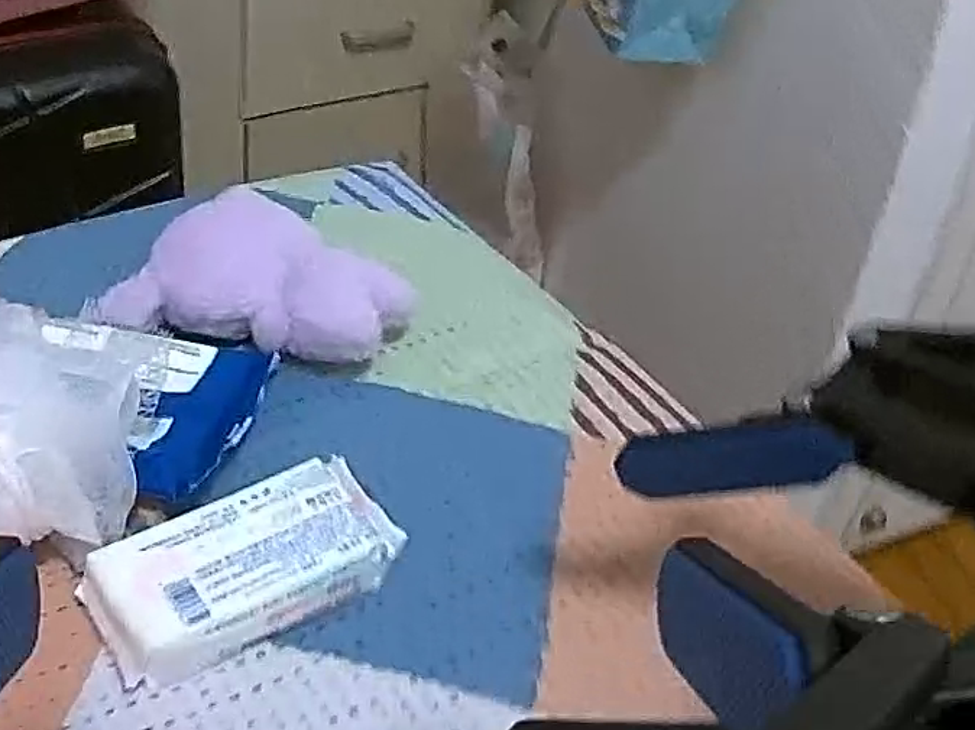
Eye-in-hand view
- To bring the blue pack seen at x=204, y=406 to the middle of the view, should the image content be dragged right or left?
= right
- Once the photo is flipped top to bottom, which side of the frame holds the purple plush, right or left?
= left
